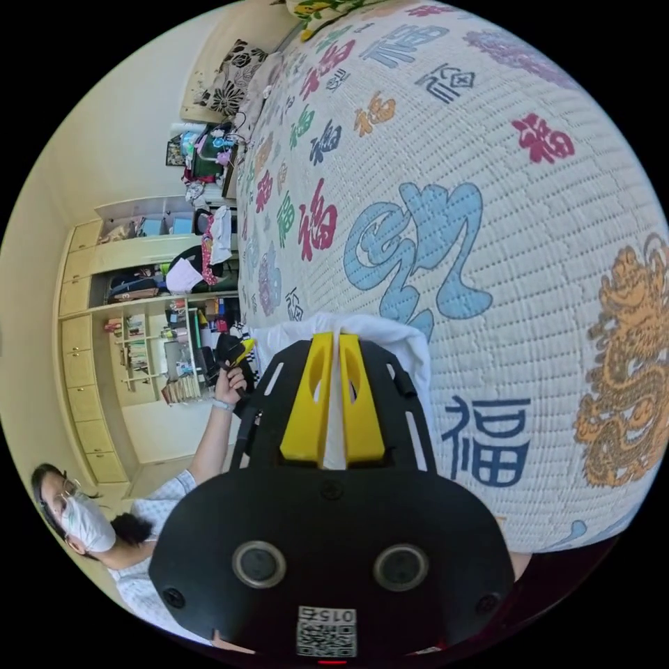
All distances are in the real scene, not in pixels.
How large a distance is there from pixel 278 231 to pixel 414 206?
0.326 metres

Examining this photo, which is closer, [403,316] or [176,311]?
[403,316]

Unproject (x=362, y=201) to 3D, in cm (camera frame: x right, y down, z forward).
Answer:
(2.9, -14.4, 17.8)

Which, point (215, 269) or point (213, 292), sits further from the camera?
point (213, 292)

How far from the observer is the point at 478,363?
11.6 centimetres

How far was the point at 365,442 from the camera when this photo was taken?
0.201ft

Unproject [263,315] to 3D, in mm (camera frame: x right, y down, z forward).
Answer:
(-204, -62, 525)

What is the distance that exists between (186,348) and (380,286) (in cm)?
250.9

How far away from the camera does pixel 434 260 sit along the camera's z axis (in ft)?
0.431

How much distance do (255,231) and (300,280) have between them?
1.205 feet

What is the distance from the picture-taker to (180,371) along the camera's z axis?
1.913m

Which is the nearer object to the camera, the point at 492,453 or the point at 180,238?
the point at 492,453

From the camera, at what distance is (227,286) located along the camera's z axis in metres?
2.152

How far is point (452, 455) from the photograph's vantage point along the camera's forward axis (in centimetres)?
13.5

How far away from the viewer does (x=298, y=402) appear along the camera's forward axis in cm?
7.5

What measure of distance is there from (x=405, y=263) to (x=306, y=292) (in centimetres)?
17.9

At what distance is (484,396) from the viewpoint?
0.372 feet
